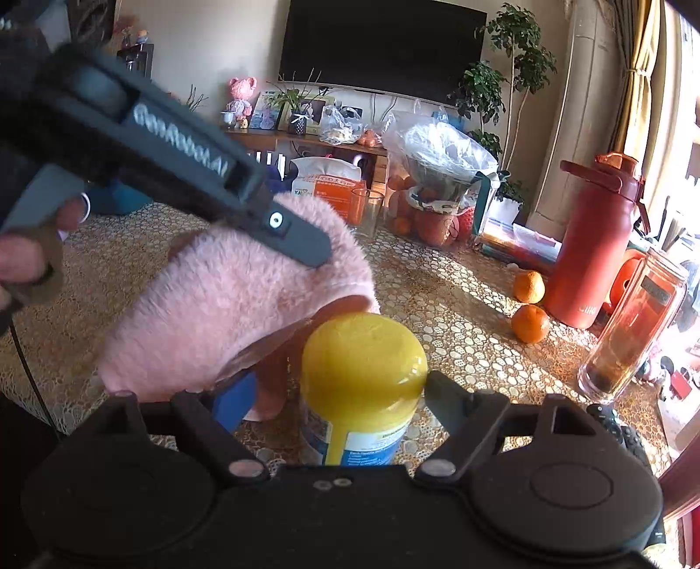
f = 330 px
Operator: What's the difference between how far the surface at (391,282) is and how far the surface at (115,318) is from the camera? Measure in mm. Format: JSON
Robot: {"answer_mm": 145}
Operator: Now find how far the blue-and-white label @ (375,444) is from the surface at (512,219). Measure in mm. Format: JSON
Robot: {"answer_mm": 1818}
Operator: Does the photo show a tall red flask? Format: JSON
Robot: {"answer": true}
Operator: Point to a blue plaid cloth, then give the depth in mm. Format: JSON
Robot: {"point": null, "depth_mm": null}
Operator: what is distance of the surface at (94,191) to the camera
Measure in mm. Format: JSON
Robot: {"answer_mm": 448}
